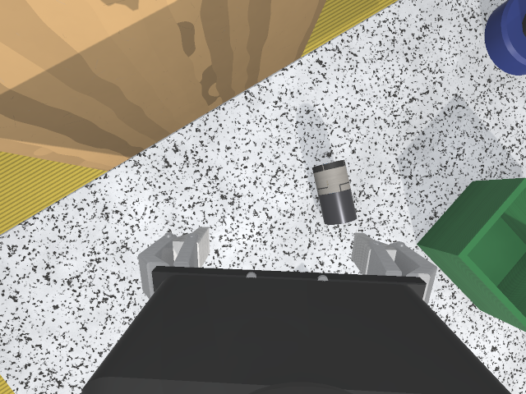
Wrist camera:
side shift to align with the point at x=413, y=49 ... Right: 0.157 m
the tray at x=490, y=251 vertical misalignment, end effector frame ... Down: 0.057 m
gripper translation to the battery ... Right: 0.055 m / up: 0.023 m / forward: 0.061 m
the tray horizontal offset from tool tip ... Right: 0.257 m
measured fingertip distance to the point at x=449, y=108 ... 0.268 m
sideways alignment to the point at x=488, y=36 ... Right: 0.249 m
